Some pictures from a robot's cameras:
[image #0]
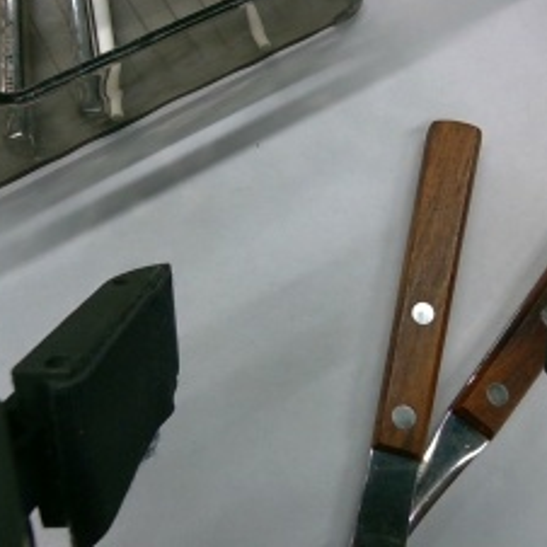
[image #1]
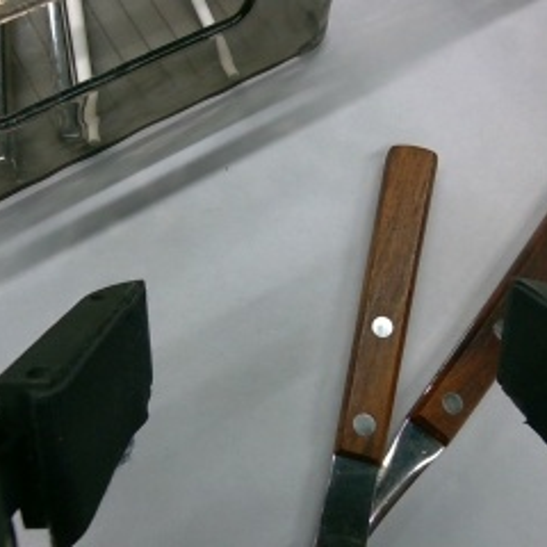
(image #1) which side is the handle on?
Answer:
Right
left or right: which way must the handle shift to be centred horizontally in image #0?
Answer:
Left
